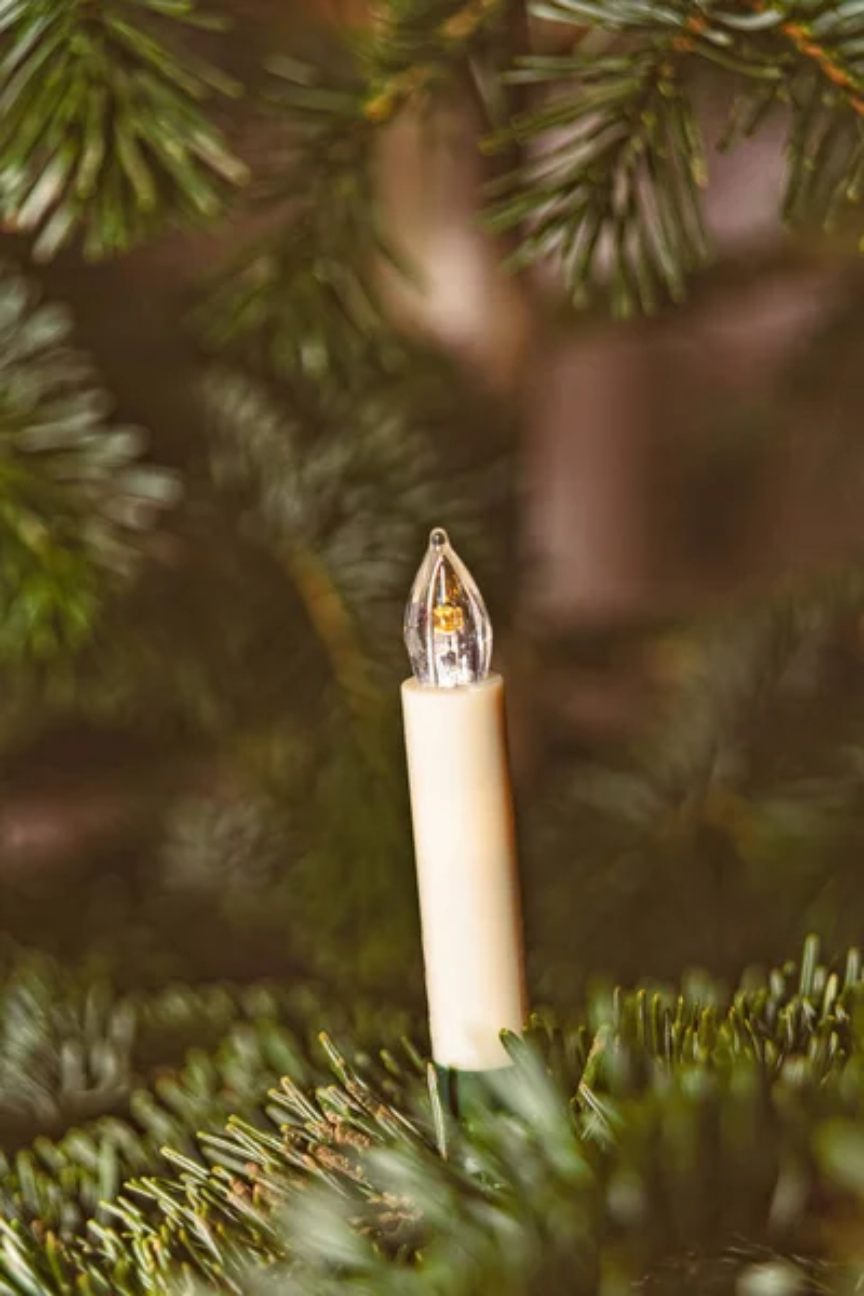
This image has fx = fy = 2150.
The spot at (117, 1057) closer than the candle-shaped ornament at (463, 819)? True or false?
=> false
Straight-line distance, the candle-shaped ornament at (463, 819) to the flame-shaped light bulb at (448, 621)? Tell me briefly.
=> Straight-line distance, the candle-shaped ornament at (463, 819) to the flame-shaped light bulb at (448, 621): 3.7 centimeters.
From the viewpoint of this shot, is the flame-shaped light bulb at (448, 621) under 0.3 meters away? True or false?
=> false
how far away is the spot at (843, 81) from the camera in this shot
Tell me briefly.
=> In camera coordinates, the spot at (843, 81) has a depth of 43.3 centimeters.
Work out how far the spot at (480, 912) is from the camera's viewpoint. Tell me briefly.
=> Measured from the camera, the spot at (480, 912) is 38.2 centimeters away.
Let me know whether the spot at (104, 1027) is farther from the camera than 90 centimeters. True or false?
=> false
